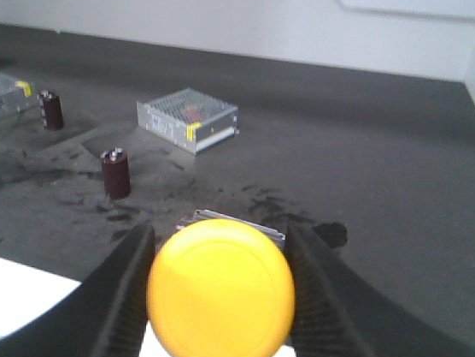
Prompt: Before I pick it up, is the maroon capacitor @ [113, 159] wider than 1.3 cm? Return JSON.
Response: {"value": true}

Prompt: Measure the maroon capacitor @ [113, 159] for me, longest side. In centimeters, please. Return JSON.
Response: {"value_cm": 5.7}

